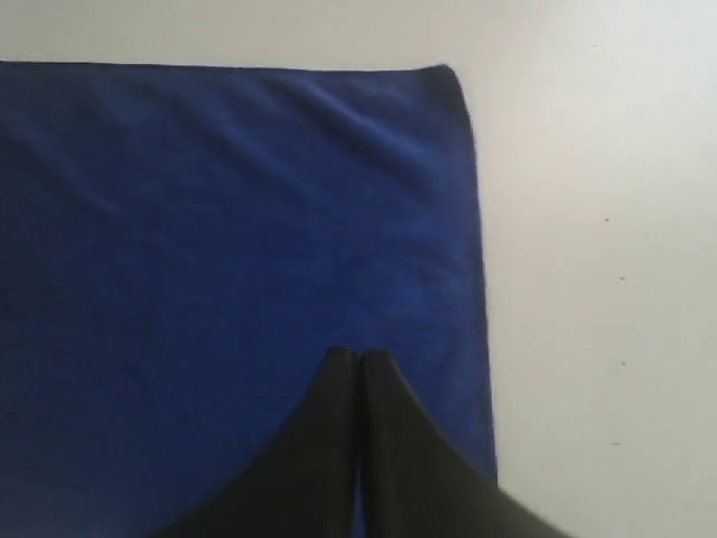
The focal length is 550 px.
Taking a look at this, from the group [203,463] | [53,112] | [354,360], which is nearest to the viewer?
[354,360]

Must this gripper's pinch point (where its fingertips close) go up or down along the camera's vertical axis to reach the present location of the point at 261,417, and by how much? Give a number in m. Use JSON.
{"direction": "down", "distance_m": 0.063}

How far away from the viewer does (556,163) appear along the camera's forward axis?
358 mm

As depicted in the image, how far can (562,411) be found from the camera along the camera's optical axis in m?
0.31

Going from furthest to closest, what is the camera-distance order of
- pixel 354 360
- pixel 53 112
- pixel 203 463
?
pixel 53 112
pixel 203 463
pixel 354 360

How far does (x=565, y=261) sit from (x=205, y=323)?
0.22 m

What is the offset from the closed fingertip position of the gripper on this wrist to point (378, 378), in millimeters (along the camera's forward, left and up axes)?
(-19, -4, 8)

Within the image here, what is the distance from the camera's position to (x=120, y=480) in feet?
0.97

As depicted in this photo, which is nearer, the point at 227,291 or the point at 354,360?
the point at 354,360

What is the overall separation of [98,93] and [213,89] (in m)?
0.07

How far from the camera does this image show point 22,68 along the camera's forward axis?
364 millimetres

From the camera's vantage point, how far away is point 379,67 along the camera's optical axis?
37.7cm

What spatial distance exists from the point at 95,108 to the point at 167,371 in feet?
0.57

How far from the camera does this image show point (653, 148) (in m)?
0.36

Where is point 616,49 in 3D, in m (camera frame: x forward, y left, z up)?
(0.385, -0.179, 0.135)

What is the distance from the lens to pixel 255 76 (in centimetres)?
37.1

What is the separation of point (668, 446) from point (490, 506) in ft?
0.97

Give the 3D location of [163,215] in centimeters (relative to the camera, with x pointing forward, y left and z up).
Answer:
(33.7, 11.8, 1.8)

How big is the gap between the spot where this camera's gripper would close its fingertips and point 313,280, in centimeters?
21.2

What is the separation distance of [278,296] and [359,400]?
0.24m

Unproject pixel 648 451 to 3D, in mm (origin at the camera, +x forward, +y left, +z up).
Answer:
(304, -159, -112)

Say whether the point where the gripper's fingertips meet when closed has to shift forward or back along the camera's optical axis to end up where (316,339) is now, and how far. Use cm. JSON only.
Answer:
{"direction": "forward", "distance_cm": 19.9}

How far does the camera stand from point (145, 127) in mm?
351

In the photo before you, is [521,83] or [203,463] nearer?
[203,463]

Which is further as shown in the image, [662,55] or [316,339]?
[662,55]

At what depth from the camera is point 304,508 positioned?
63mm

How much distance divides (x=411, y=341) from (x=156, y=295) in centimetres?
15.2
